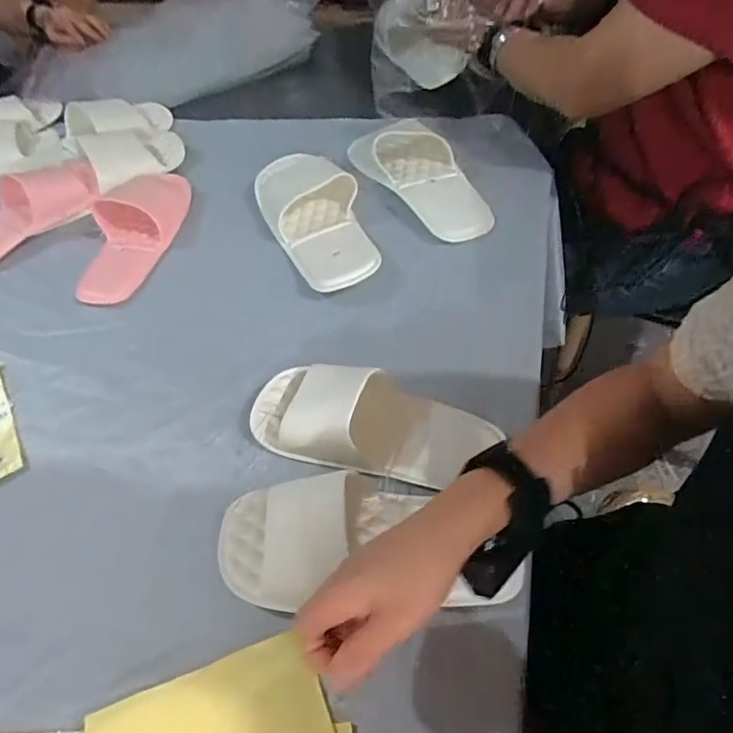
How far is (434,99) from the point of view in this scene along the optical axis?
76.7 cm

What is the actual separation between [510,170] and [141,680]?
2.285ft

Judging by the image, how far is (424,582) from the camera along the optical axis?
0.980 ft

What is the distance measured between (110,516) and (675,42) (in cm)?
71.6

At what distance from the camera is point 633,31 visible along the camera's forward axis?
20.80 inches

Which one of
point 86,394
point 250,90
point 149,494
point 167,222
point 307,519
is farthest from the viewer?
point 250,90

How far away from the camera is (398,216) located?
668mm

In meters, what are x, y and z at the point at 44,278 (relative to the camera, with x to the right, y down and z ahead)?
(-0.413, -0.112, 0.673)

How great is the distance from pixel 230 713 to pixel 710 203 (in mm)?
756

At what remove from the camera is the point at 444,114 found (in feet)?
2.585

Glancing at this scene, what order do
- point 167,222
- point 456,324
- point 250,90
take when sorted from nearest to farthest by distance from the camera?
point 456,324
point 167,222
point 250,90

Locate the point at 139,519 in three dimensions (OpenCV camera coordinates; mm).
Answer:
(-208, 140, 480)

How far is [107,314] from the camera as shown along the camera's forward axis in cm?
61.7

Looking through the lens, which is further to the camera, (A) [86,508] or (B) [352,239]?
(B) [352,239]

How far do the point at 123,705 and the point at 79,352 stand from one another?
37.0 centimetres

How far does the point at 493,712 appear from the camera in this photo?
36.4cm

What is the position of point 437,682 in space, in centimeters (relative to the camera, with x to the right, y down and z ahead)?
(5.0, 22.5, 37.4)

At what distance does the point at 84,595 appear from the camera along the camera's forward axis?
0.453m

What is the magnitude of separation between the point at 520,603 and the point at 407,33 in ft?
2.542

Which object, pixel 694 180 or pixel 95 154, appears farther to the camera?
pixel 95 154

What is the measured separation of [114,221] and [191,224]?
0.427 ft

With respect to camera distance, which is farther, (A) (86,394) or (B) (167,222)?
(B) (167,222)

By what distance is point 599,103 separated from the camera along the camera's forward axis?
23.61 inches
